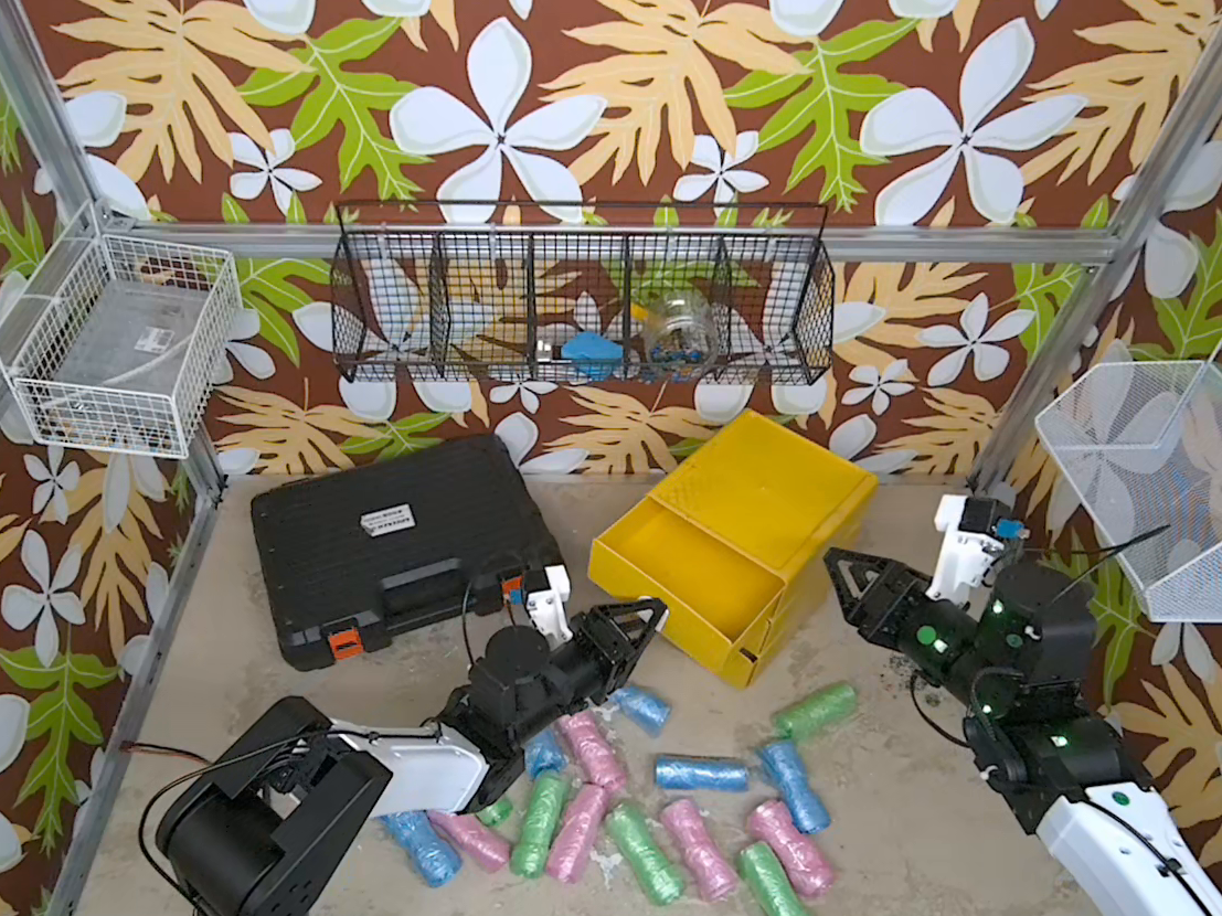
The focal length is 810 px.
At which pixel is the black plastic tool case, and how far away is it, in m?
(358, 558), 1.057 m
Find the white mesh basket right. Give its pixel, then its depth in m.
(1215, 493), 0.830 m
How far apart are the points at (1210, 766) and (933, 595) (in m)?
0.442
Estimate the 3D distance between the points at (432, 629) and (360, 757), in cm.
54.2
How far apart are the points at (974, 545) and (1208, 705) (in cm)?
41.6
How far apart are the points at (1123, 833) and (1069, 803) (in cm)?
3.1
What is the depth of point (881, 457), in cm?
124.4
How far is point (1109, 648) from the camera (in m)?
0.997
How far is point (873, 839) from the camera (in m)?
0.894
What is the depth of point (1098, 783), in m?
0.522
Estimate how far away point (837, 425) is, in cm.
120.2
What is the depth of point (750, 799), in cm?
91.4
